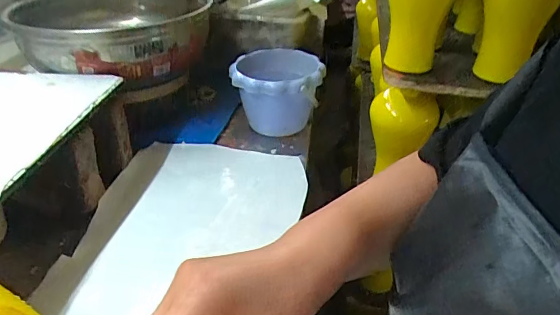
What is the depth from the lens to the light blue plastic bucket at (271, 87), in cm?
78.2
